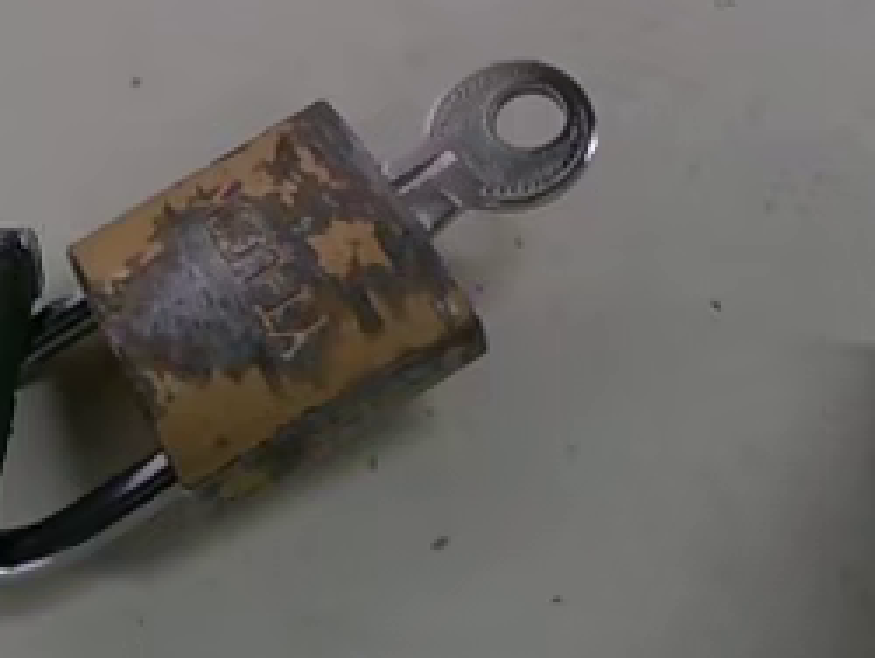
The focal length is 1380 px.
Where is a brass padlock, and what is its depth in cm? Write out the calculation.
Position in the image: (274, 299)
Opposite edges: (195, 176), (343, 426)
Size in the image = √((343 − 195)² + (426 − 176)²) = 291 px
True size ≈ 2.1 cm
Depth = focal length × true size ÷ size in the image = 1380 × 2.1 ÷ 291 = 10.0 cm
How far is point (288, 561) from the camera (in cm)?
10.4
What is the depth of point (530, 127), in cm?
11.7
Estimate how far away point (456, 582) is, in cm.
10.3
